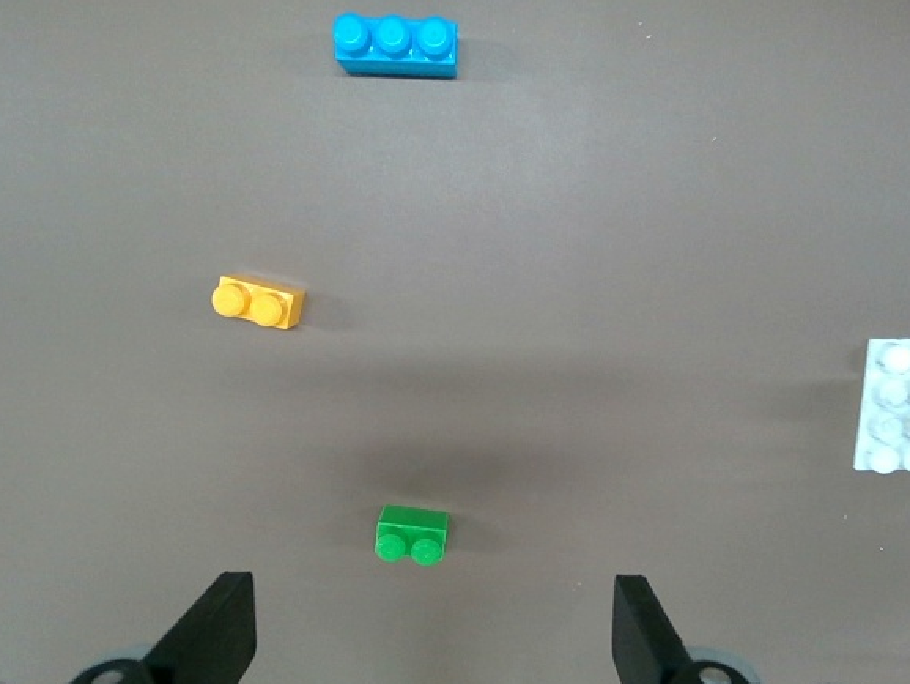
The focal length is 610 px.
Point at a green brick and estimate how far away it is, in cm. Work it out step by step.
Pixel: (410, 531)
Opposite edges: (376, 532), (445, 540)
Size in the image = √((445 - 376)² + (540 - 532)²) = 69 px
True size ≈ 6.2 cm
Depth = focal length · true size / size in the image = 610 · 6.2 / 69 = 54.8 cm
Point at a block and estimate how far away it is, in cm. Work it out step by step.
Pixel: (392, 44)
Opposite edges: (334, 43), (456, 48)
Size in the image = √((456 - 334)² + (48 - 43)²) = 122 px
True size ≈ 9.4 cm
Depth = focal length · true size / size in the image = 610 · 9.4 / 122 = 47.0 cm
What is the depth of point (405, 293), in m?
0.548
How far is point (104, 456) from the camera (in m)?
0.578
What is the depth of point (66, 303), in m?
0.547
